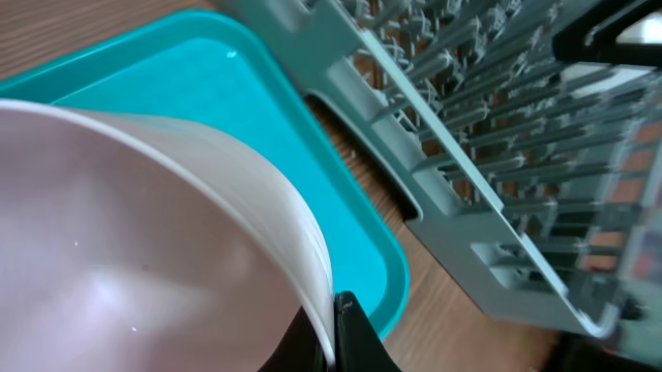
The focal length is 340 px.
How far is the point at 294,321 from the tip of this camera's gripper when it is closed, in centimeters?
2.5

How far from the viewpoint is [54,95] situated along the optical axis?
212 mm

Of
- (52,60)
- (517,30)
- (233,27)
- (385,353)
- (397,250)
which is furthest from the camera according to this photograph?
(517,30)

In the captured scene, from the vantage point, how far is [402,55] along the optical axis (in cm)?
33.5

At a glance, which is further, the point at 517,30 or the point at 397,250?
the point at 517,30

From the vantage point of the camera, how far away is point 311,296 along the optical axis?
0.068 m

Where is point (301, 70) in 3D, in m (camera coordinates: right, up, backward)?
(-0.024, 0.092, -0.264)

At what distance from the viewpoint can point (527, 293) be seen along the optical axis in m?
0.290

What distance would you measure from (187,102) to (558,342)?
48.0 cm

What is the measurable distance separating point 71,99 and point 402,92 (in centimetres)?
21.5

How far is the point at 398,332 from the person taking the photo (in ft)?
1.014

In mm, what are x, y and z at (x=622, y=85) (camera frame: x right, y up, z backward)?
(342, 121, -392)

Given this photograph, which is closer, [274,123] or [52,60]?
[52,60]

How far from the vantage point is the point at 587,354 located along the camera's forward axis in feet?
1.235

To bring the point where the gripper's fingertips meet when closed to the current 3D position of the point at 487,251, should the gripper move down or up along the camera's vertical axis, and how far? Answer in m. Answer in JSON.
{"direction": "down", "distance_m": 0.022}

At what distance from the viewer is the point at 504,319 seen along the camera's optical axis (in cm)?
34.3

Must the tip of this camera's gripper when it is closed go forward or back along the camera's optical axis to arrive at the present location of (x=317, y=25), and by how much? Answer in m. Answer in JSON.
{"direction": "forward", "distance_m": 0.130}

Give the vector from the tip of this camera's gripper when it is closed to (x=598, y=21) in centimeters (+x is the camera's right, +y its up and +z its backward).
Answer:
(13.6, 11.8, -7.3)

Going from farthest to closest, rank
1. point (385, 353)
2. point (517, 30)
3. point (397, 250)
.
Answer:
point (517, 30) > point (397, 250) > point (385, 353)

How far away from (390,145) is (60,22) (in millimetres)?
243

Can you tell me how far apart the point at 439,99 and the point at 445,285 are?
7.48 inches

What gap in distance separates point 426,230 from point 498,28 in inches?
10.67

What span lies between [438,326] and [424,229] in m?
0.101

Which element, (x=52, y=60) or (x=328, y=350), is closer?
(x=328, y=350)

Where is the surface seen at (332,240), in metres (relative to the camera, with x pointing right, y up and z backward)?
(0.000, -0.045, -0.288)

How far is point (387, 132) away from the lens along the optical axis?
259 millimetres

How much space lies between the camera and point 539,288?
0.282 meters
